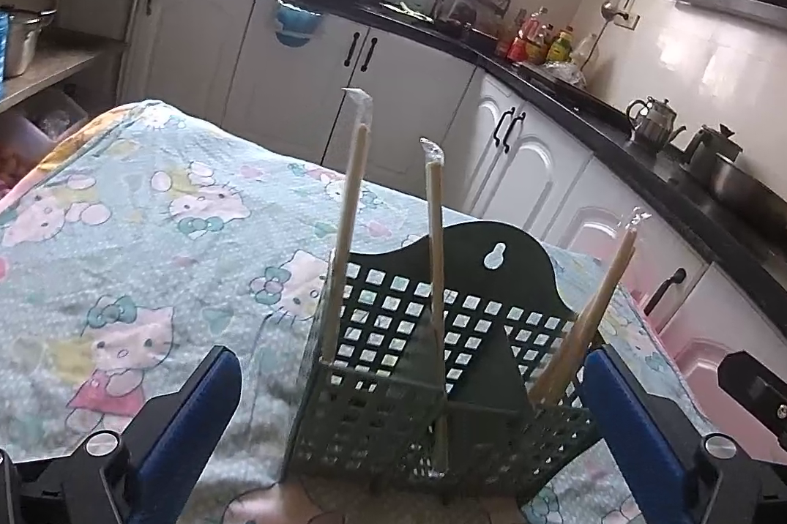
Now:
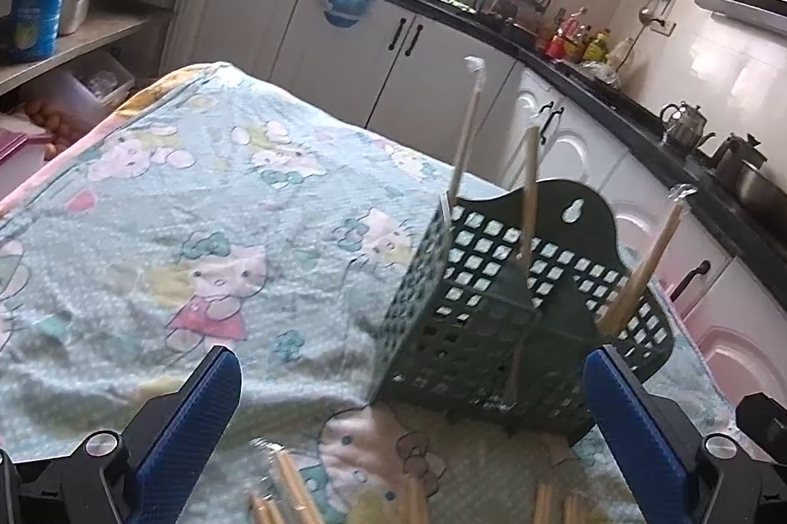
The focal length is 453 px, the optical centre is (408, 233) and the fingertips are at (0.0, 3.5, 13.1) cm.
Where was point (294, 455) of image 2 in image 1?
out of view
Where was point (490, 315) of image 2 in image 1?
[402, 379]
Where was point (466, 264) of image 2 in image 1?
[375, 324]
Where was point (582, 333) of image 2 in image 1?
[508, 404]
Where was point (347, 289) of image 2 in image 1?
[260, 350]
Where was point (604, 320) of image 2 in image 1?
[547, 371]
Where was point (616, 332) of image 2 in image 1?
[558, 393]
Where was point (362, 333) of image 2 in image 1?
[275, 400]
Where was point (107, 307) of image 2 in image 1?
[12, 387]
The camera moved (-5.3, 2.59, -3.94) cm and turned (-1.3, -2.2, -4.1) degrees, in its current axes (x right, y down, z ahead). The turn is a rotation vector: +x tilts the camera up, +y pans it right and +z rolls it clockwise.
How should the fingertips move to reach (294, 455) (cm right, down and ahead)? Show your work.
Same point in image 1: out of view, so can't triangulate
Estimated depth: about 22.0 cm
Right of the camera: about -6.2 cm
Down from the camera: about 12.1 cm
Offset = (right, down, depth) - fingertips = (-6.2, 12.1, 22.0) - (0.0, 3.5, 13.1) = (-6.2, 8.6, 8.9) cm
Between the fingers? no
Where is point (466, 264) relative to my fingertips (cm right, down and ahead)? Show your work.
Same point in image 1: (375, 324)
Lens distortion: small
Without the rotation = (375, 324) rotated by (1.3, 2.2, 4.1) degrees = (387, 311)
Shift in x = 387 - 466 = -79 px
Pixels from centre = 387 - 408 = -21 px
Depth = (focal length * move right - pixels from centre * move ahead) / shift = (453 * (-5.3) - (-21) * (-3.94)) / (-79) = (-2400.9 - 82.74) / (-79) = -2483.64 / (-79) = 31.4 cm
Right of the camera = (x - centre x) * depth / focal length = (466 - 408) * 31.4 / 453 = 4.0 cm
Down from the camera = (y - centre y) * depth / focal length = (264 - 233) * 31.4 / 453 = 2.1 cm
Offset = (right, down, depth) - fingertips = (4.0, 2.1, 31.4) - (0.0, 3.5, 13.1) = (4.0, -1.4, 18.3) cm
Between the fingers? no
